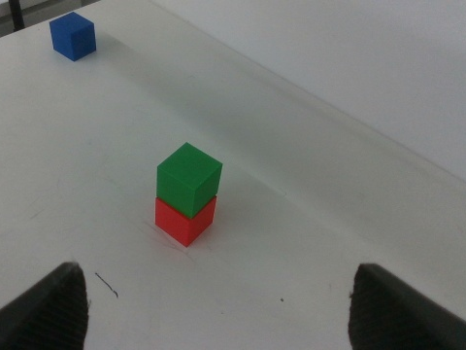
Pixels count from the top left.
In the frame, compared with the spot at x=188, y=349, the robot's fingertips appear higher.
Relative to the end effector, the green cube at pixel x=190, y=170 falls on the left.
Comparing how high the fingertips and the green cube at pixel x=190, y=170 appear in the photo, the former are lower.
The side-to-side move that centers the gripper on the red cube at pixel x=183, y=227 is 0.022 m to the left.
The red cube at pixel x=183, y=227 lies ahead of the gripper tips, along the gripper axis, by 0.338 m.
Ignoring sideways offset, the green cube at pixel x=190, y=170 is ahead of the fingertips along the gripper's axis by 0.326 m.
